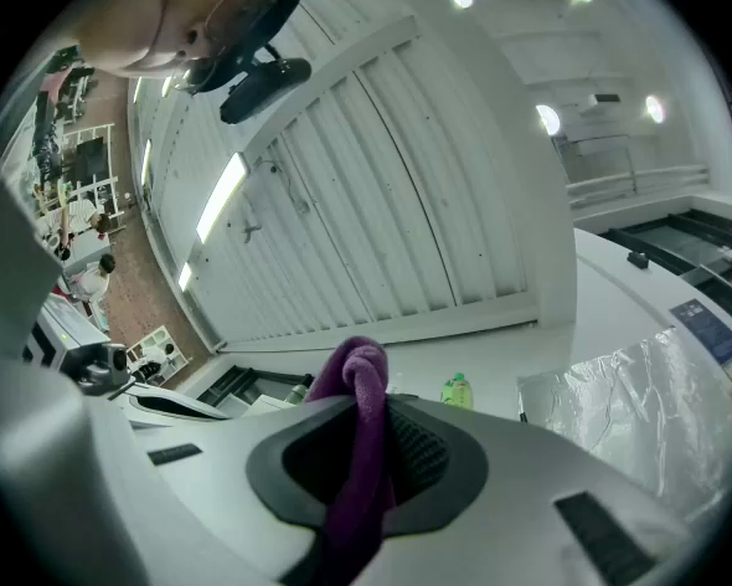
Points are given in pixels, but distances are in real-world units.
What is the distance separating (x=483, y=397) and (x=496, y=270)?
785mm

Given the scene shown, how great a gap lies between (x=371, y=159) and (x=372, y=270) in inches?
30.51

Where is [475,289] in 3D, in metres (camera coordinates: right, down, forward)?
(0.751, -0.025, 1.170)

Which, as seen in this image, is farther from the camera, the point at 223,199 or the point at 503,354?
the point at 223,199

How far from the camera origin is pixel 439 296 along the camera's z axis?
51.28 inches

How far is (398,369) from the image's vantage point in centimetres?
116.1

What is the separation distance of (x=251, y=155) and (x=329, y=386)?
6.354ft

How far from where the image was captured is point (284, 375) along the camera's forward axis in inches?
92.02

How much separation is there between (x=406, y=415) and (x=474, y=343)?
1.20 metres

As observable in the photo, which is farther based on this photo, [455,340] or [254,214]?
[254,214]

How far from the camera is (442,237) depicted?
3.677 feet

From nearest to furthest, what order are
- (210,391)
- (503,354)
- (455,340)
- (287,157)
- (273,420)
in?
(273,420) < (503,354) < (455,340) < (287,157) < (210,391)

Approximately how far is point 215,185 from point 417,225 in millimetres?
1628

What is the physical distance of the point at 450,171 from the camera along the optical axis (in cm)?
93.1

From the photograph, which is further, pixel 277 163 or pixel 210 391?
pixel 210 391

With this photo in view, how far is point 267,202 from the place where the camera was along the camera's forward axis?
152.9 centimetres

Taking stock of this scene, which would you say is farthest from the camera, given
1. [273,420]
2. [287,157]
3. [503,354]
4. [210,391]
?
[210,391]

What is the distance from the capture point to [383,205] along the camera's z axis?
1.18 m

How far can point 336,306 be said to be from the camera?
175.4 cm

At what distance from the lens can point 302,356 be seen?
6.417ft

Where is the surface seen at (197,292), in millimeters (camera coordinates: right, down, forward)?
(-3423, -36, 3100)

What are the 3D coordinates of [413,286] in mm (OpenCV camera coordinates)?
(351, -51, 1351)

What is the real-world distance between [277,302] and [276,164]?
1.45 meters
